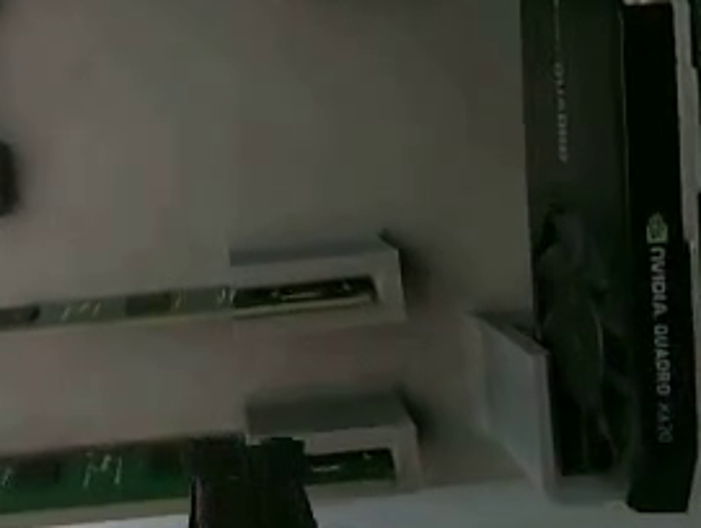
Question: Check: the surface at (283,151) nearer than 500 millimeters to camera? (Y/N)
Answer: Y

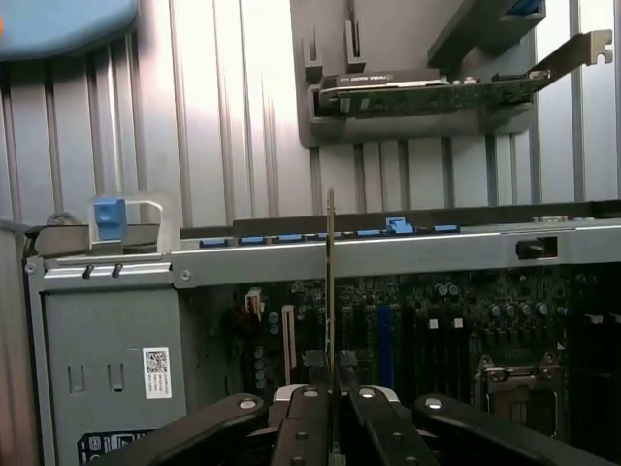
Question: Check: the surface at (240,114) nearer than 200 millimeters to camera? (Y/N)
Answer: N

